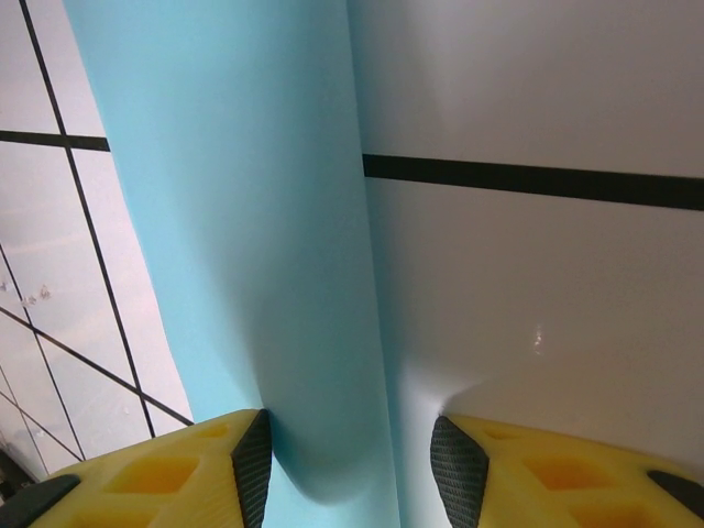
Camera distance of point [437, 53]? 2.5in
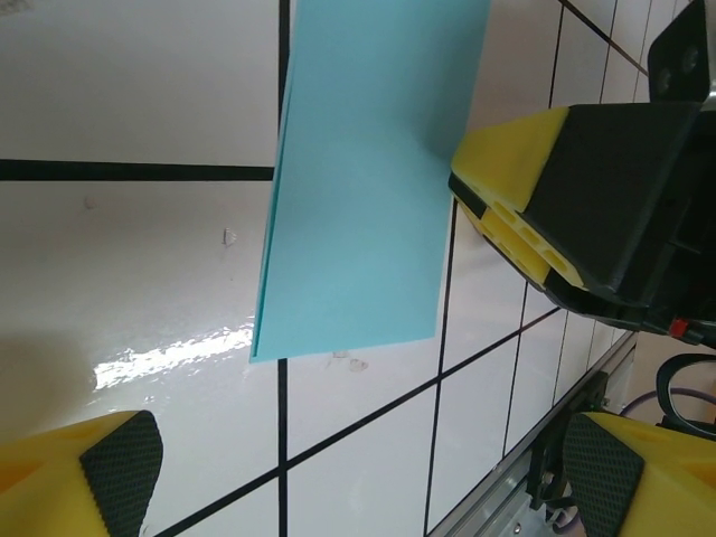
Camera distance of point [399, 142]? 6.6in
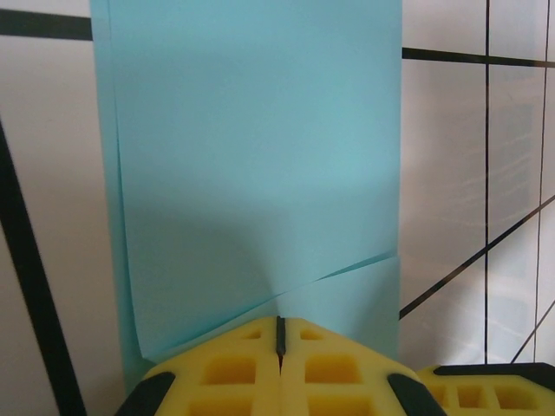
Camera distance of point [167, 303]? 3.0in
